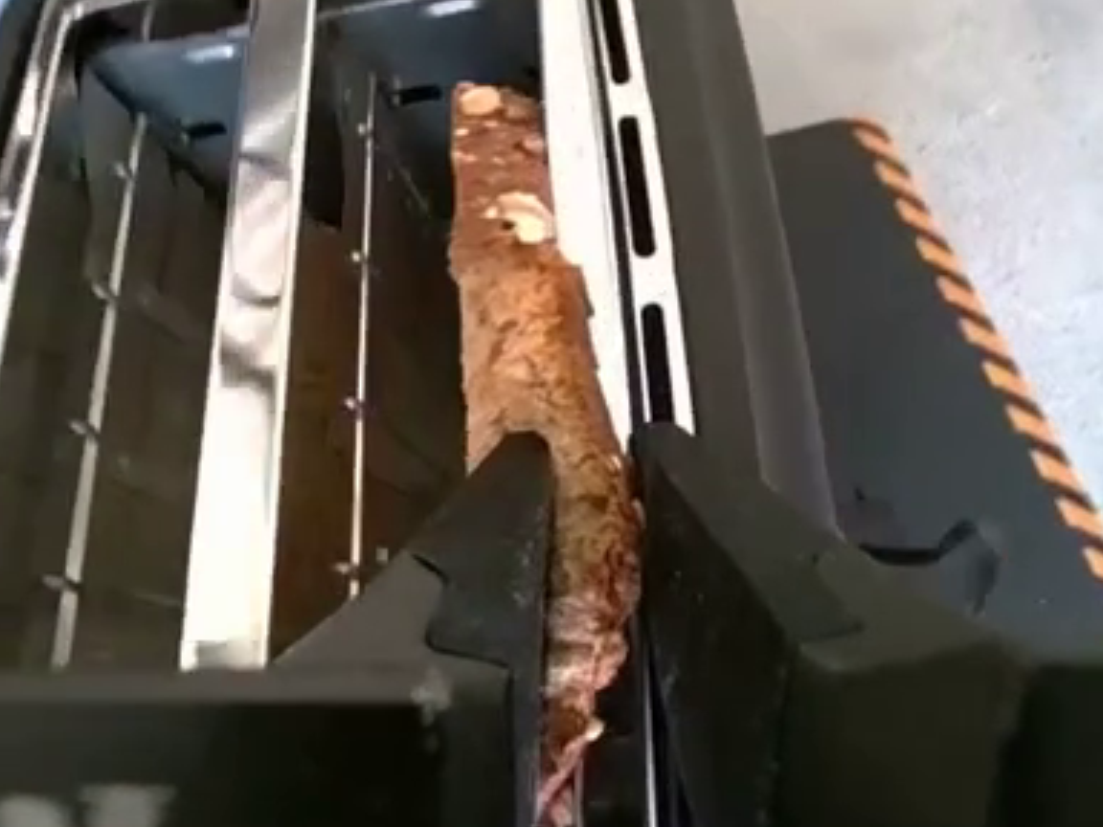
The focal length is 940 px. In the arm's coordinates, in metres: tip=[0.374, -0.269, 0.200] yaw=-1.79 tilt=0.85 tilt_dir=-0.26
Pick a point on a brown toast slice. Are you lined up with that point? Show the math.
Brown toast slice: pixel (527, 331)
Where the gripper would land, going straight down: (566, 484)
Gap right in the picture ≈ -0.004 m
Gap up in the picture ≈ 0.019 m
Picture right, in the arm's axes = (cos(yaw), sin(yaw)) = (cos(-1.79), sin(-1.79)) = (-0.217, -0.976)
Picture up, in the arm's axes = (-sin(yaw), cos(yaw)) = (0.976, -0.217)
Move = gap right * picture right + gap up * picture up = -0.004 * (-0.217, -0.976) + 0.019 * (0.976, -0.217) = (0.019, 0.000) m
Target = tip + move = (0.374, -0.269) + (0.019, 0.000) = (0.393, -0.269) m
Length of the move = sqrt(0.019^2 + 0.000^2) = 0.019 m
Lined up (within 0.02 m)? 0.019 < 0.02, so yes
